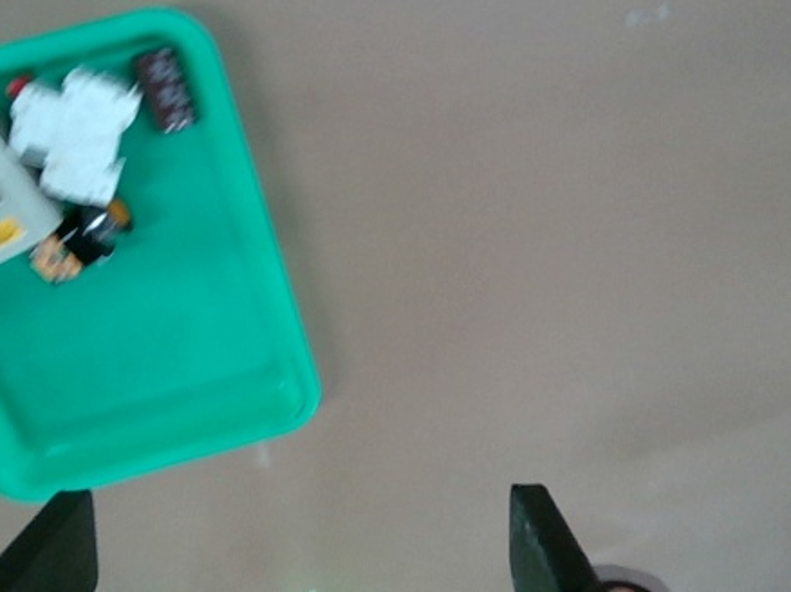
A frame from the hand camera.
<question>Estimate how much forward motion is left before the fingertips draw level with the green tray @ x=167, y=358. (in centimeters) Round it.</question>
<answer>Approximately 37 cm.</answer>
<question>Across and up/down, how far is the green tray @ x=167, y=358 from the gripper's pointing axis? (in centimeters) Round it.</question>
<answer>Shift 13 cm to the left and 7 cm down.</answer>
